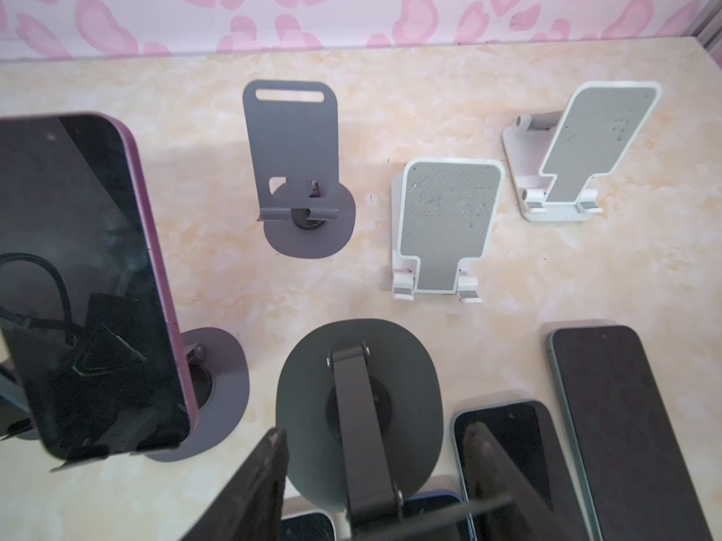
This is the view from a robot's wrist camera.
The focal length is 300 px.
<question>Depth ordering question: pixel (567, 359) in front of pixel (386, 482) relative to the camera? Reply YES or NO.</question>
<answer>NO</answer>
<question>How far away from the viewer does pixel (79, 193) sit?</question>
<answer>About 5.1 inches</answer>
<question>Please report the distance between the lens and pixel (47, 469).</question>
<answer>About 8.1 inches</answer>
<question>How far does the camera sit from pixel (341, 308)?</question>
<answer>About 9.8 inches</answer>
<question>Depth of pixel (563, 80) from the viewer?</question>
<answer>About 14.1 inches</answer>
<question>How far do you reckon pixel (47, 469) is from pixel (594, 282)?</question>
<answer>About 16.8 inches</answer>
<question>How far is it from pixel (341, 308) over to pixel (567, 359)?</question>
<answer>About 6.9 inches</answer>
